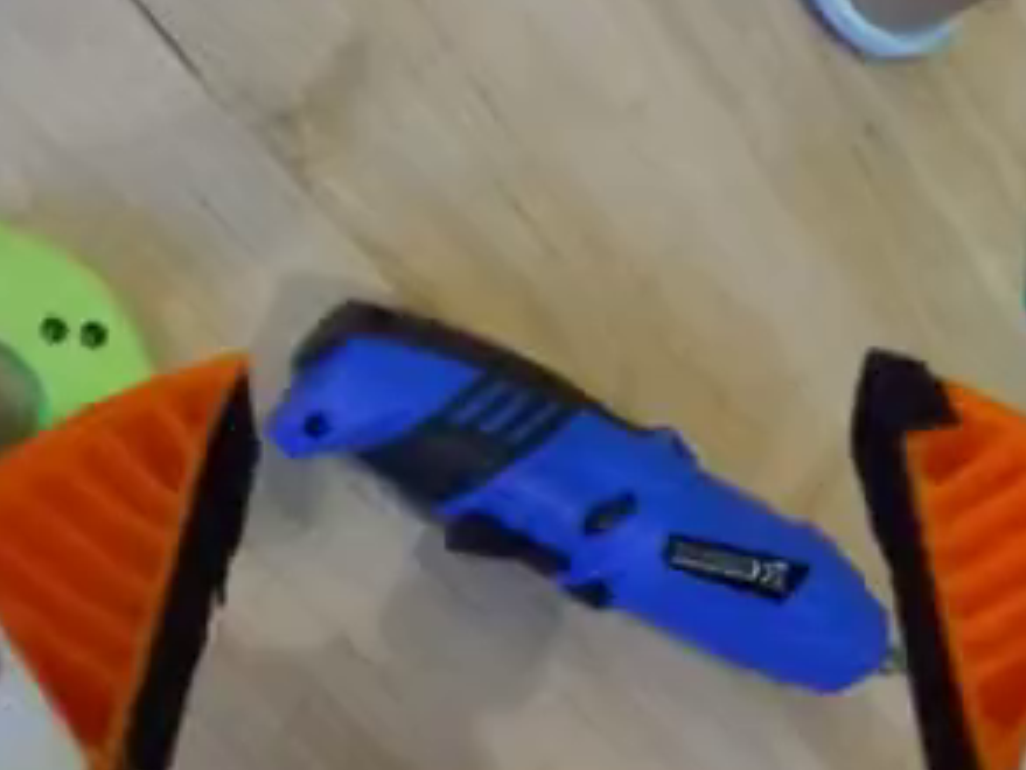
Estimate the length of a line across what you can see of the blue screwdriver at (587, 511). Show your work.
Real size: about 4.8 cm
Edges: (553, 583), (632, 422)
Apparent size = sqrt((632 - 553)^2 + (583 - 422)^2) = 179 px
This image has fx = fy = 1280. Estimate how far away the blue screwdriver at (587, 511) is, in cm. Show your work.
Distance = focal length * real size / apparent size = 1280 * 4.8 / 179 = 34.3 cm
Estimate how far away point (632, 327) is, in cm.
39.5
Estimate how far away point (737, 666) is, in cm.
40.8
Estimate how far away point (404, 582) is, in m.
0.351
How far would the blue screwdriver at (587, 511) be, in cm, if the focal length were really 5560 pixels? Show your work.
Distance = focal length * real size / apparent size = 5560 * 4.8 / 179 = 149.1 cm
